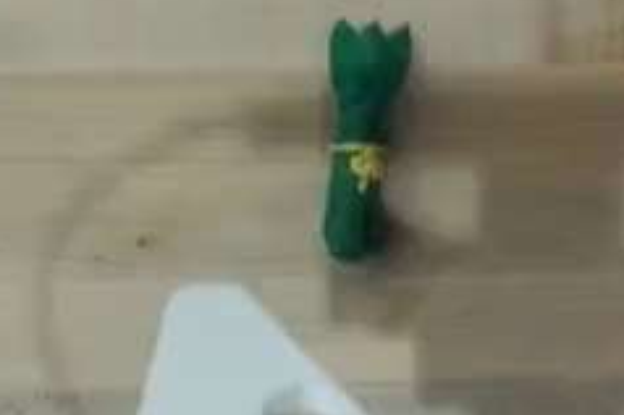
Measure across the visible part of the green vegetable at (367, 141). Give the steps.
Actual size ~ 10.2 cm
Opposite edges: (364, 259), (371, 23)
Apparent size = sqrt((371 - 364)**2 + (259 - 23)**2) = 236 px
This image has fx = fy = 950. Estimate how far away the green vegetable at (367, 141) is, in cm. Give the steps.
Distance = focal length * actual size / apparent size = 950 * 10.2 / 236 = 41.1 cm
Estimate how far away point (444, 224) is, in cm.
42.0
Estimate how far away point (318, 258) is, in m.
0.419
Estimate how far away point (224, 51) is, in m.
0.427
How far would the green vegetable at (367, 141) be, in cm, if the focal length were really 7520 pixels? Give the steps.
Distance = focal length * actual size / apparent size = 7520 * 10.2 / 236 = 325.0 cm
